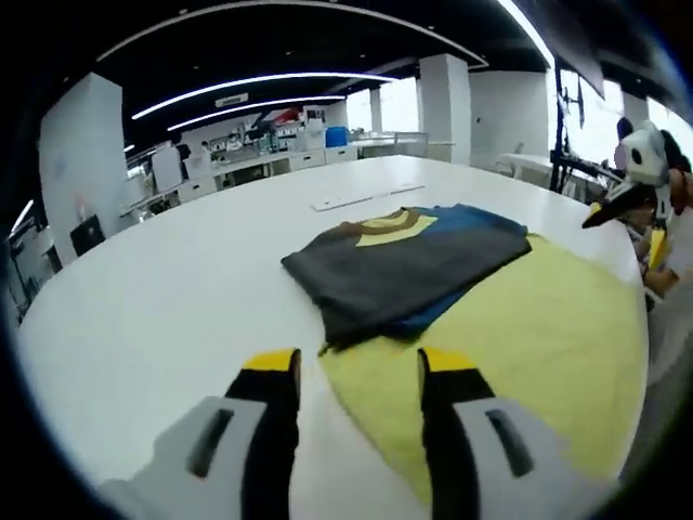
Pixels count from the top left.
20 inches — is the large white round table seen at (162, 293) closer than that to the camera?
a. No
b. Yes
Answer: b
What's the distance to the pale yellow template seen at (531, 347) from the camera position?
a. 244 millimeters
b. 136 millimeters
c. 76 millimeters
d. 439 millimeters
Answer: b
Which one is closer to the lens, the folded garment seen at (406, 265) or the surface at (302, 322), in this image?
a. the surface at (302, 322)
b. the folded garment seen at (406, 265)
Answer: a
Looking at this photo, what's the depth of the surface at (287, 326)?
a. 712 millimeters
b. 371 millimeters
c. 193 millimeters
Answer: c
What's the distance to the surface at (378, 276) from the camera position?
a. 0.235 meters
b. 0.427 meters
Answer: a
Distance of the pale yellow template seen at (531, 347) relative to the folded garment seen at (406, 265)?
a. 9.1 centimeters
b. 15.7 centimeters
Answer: b
